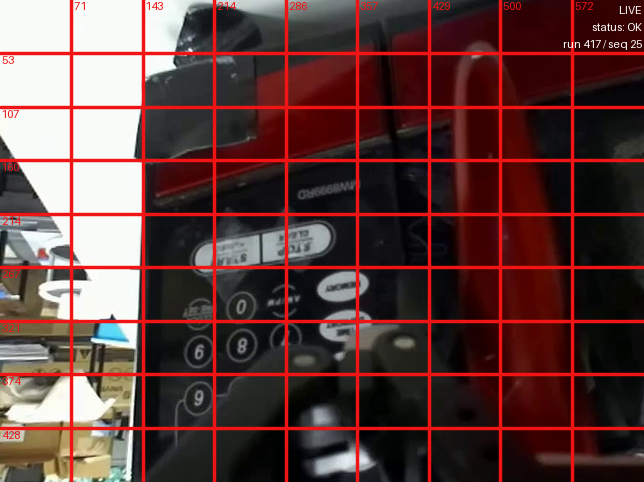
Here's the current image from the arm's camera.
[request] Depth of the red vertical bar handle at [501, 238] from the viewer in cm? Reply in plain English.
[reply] Around 16.2 centimetres.
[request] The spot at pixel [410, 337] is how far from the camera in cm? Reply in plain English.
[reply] Roughly 12.6 centimetres from the viewpoint.
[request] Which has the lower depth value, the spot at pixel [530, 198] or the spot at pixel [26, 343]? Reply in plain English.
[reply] The spot at pixel [530, 198] is nearer.
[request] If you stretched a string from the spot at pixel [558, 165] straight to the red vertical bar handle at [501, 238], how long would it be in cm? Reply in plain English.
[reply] They're about 5.5 centimetres apart.
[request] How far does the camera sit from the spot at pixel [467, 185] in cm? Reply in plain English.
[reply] I'd say 17.0 centimetres.
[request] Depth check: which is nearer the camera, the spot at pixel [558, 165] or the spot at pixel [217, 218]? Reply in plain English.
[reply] Pretty sure it's the spot at pixel [558, 165].
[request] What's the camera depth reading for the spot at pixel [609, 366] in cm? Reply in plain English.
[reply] Close to 15.4 centimetres.
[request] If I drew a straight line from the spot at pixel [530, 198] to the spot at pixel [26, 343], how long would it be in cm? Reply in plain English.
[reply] I get 311.9 centimetres.
